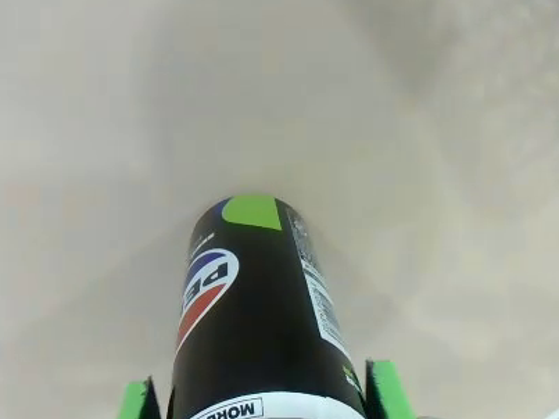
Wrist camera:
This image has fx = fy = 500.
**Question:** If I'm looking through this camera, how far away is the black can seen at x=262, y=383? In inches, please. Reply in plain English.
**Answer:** The depth at the black can seen at x=262, y=383 is 4 in.

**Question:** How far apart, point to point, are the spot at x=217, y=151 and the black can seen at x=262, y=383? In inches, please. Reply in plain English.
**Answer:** The distance from the spot at x=217, y=151 to the black can seen at x=262, y=383 is 5 in.

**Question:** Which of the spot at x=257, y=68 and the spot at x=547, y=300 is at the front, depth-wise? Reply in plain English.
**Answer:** Of the spot at x=257, y=68 and the spot at x=547, y=300, nearest the camera position is the spot at x=257, y=68.

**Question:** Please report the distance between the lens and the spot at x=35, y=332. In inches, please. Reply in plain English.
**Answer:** The range from the camera to the spot at x=35, y=332 is 9 in.

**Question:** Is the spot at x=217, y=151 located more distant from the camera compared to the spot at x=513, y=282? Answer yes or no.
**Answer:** No.

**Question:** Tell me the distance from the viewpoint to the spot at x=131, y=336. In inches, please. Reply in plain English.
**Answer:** The spot at x=131, y=336 sits 10 in from the camera.

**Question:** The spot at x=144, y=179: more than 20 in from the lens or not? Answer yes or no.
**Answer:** No.

